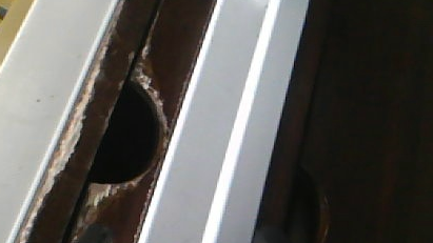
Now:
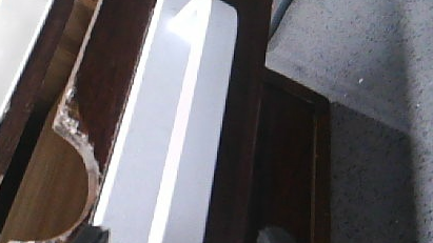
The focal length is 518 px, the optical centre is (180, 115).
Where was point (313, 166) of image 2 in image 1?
out of view
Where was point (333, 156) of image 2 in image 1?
out of view
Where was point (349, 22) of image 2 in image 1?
out of view
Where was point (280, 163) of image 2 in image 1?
out of view
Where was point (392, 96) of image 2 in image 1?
out of view
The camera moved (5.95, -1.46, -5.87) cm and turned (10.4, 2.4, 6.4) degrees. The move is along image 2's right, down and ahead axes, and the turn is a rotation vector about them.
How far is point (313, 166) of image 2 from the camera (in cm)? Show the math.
In image 1: out of view, so can't triangulate
Depth ~ 34.5 cm
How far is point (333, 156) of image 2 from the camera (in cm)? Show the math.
In image 1: out of view, so can't triangulate
Depth ~ 35.8 cm
